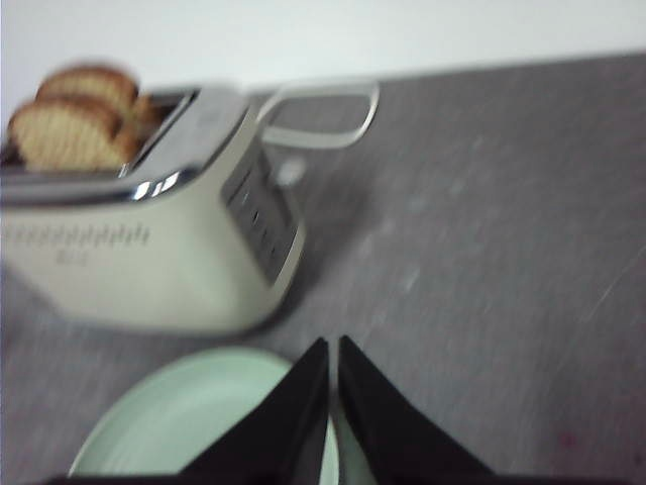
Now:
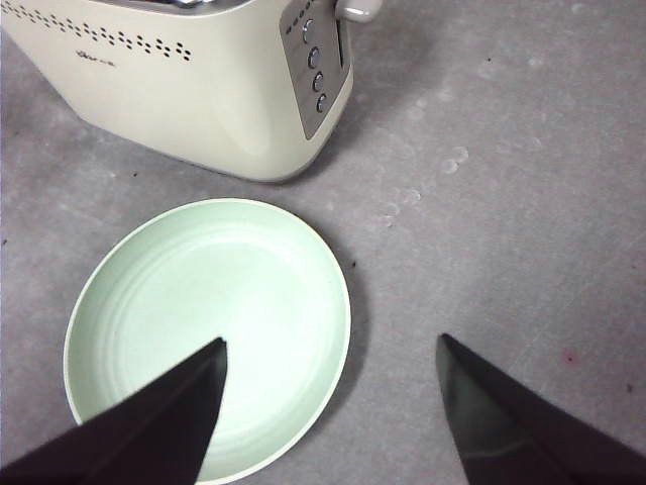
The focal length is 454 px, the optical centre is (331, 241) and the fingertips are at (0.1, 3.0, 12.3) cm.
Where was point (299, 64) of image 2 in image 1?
[245, 226]
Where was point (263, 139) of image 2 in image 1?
[228, 294]
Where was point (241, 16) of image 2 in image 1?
[187, 199]
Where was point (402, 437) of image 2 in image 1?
out of view
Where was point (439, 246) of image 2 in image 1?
[413, 357]
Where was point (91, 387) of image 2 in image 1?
out of view
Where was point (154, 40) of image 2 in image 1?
[118, 233]
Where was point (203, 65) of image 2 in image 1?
[163, 244]
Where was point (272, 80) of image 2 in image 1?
[223, 243]
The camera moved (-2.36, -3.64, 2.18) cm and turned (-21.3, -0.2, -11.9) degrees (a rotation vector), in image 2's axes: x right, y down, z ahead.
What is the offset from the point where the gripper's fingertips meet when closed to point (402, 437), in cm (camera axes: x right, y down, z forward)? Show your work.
Match in image 1: out of view, so can't triangulate
Estimated depth: about 29.5 cm
Right of the camera = (x - centre x) * depth / focal length = (402 - 331) * 29.5 / 454 = 4.6 cm
Down from the camera = (y - centre y) * depth / focal length = (437 - 241) * 29.5 / 454 = 12.7 cm
From the fingertips = (right, down, depth) - fingertips = (4.6, 12.7, 29.5) - (0.1, 3.0, 12.3) = (4.5, 9.7, 17.2) cm
Between the fingers? no
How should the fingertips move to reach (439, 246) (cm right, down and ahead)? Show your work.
Match in image 1: (413, 357)
Lens distortion: small
Corrected for the turn = (413, 357) rotated by (21.3, 0.2, 11.9) degrees = (405, 201)
Shift in y = 201 - 246 = -45 px
Pixels from centre = 201 - 241 = -40 px
Depth = (focal length * move down - pixels from centre * move ahead) / shift = (454 * (-3.64) - (-40) * 2.18) / (-45) = (-1652.56 - (-87.2)) / (-45) = -1565.36 / (-45) = 34.8 cm
Right of the camera = (x - centre x) * depth / focal length = (439 - 331) * 34.8 / 454 = 8.3 cm
Down from the camera = (y - centre y) * depth / focal length = (246 - 241) * 34.8 / 454 = 0.4 cm
From the fingertips = (right, down, depth) - fingertips = (8.3, 0.4, 34.8) - (0.1, 3.0, 12.3) = (8.2, -2.6, 22.5) cm
Between the fingers? no
